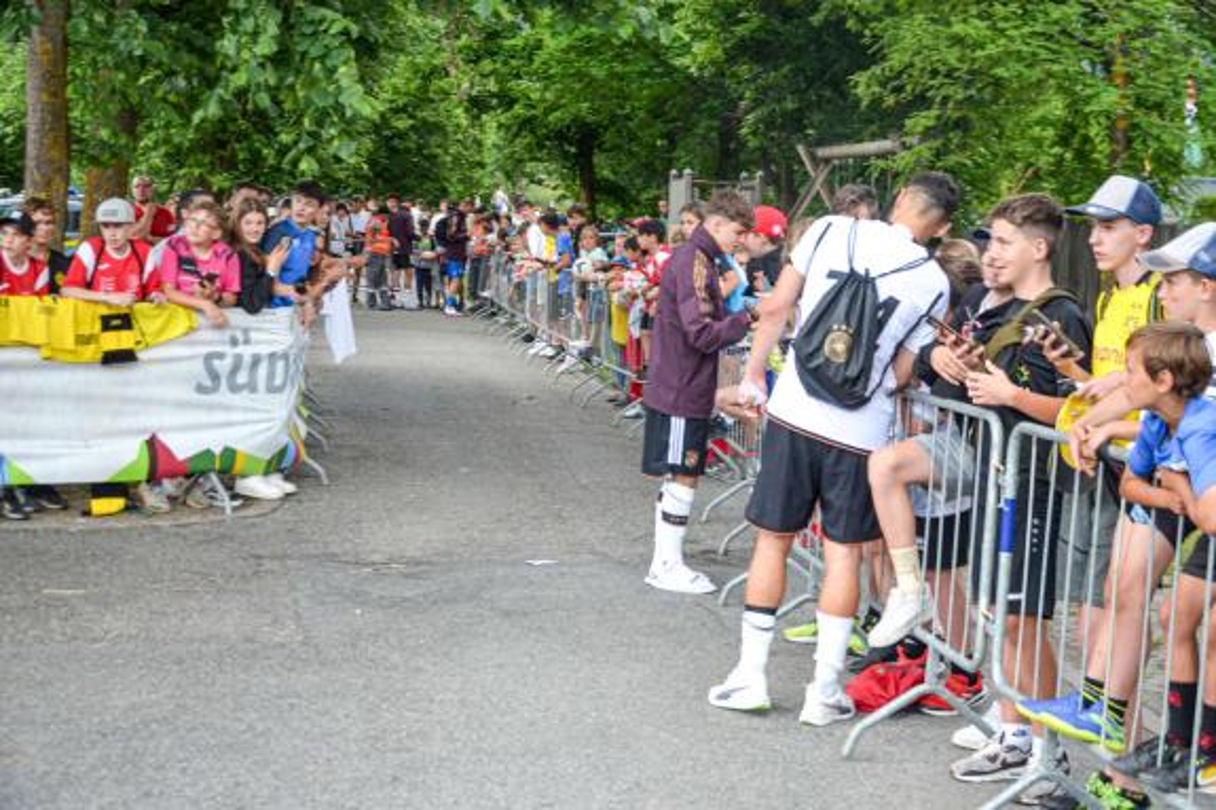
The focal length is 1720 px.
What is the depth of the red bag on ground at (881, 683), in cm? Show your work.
Edge pixels: (849, 696), (926, 651)
Physical span ≈ 36.1 cm
Apparent span = √((926 - 849)² + (696 - 651)²) = 89 px
Depth = focal length × physical span / apparent span = 1720 × 36.1 / 89 = 697.7 cm
